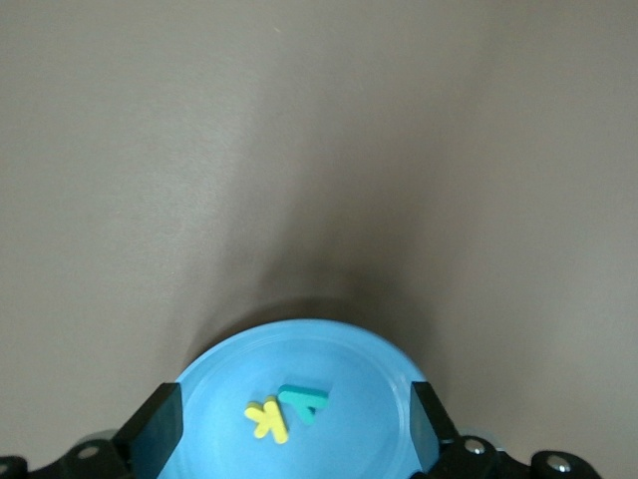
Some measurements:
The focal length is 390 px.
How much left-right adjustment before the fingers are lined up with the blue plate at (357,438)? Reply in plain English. Centering the tool tip on the blue plate at (357,438) calls for a sideways translation of 0.04 m to the right.
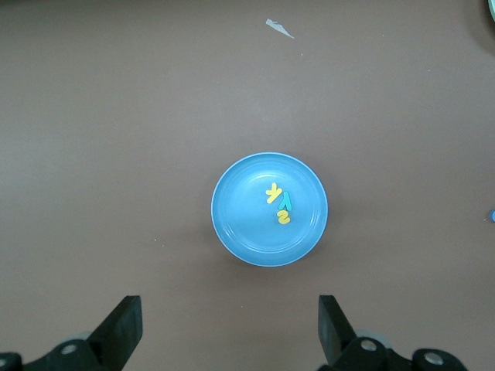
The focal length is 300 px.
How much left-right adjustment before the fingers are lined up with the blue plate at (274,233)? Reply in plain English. Centering the tool tip on the blue plate at (274,233) calls for a sideways translation of 0.05 m to the right.
